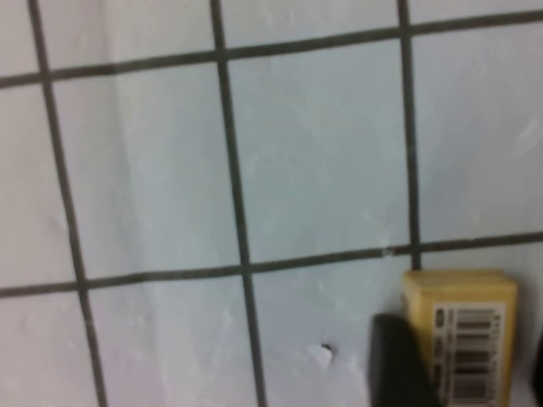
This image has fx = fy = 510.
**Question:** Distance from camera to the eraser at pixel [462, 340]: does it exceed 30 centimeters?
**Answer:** No.

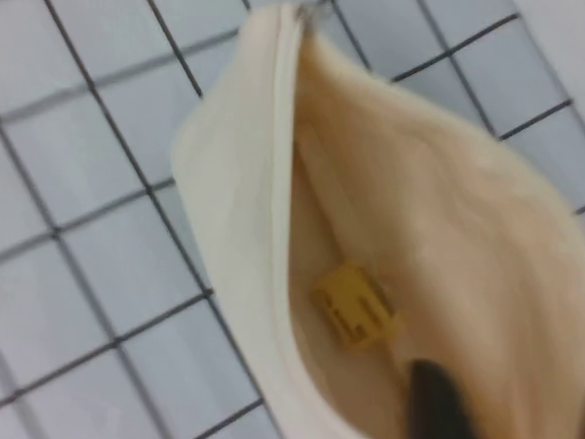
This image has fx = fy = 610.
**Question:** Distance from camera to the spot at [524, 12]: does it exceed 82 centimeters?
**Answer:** No.

